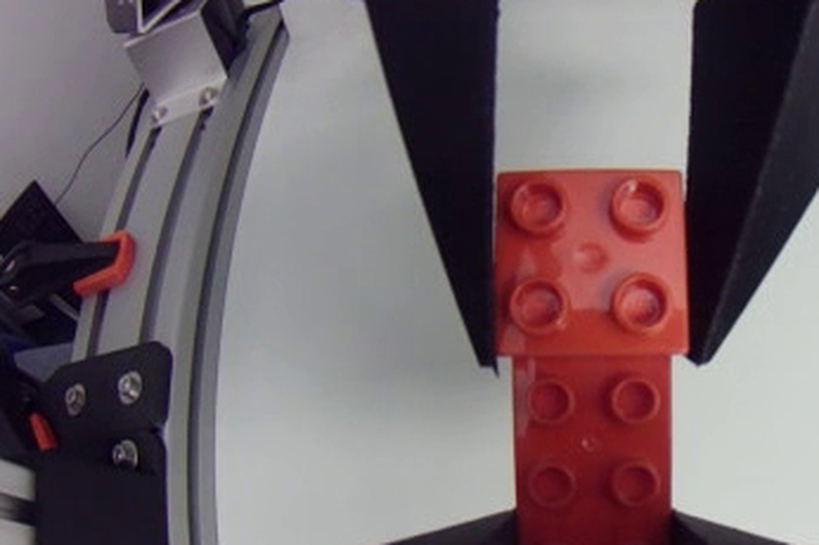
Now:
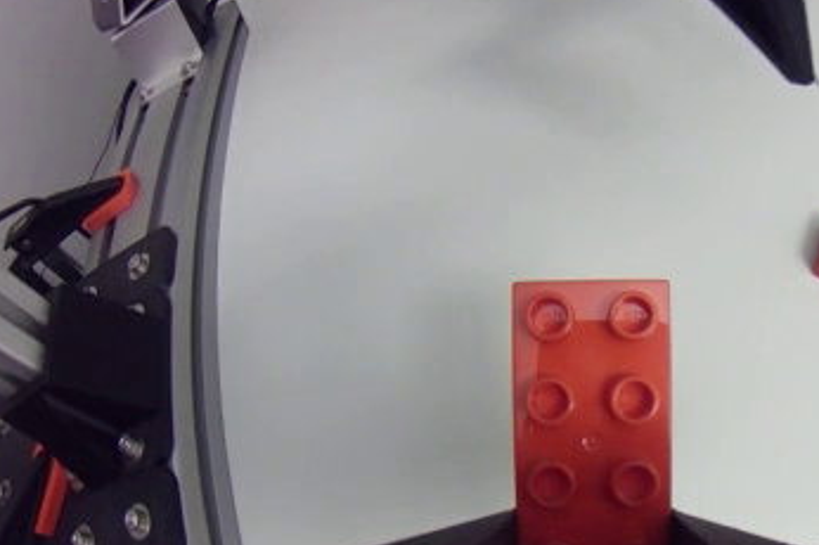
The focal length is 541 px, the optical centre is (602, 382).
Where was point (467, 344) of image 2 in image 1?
out of view
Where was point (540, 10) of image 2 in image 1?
[619, 106]
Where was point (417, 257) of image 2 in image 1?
[436, 440]
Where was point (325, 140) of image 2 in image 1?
[348, 240]
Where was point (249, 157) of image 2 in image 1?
[263, 232]
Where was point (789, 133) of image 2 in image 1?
out of view
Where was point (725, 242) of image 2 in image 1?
[763, 482]
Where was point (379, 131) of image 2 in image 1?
[411, 246]
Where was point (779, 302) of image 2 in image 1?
out of view
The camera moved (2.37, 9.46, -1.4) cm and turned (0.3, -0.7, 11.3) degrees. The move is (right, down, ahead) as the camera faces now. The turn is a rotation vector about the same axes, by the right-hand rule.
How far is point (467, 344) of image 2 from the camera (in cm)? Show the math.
In image 1: out of view, so can't triangulate
Estimated depth ≈ 21.6 cm
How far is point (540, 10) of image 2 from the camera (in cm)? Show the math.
In image 1: (619, 106)
Lens distortion: too large to triangulate
Estimated depth ≈ 30.7 cm
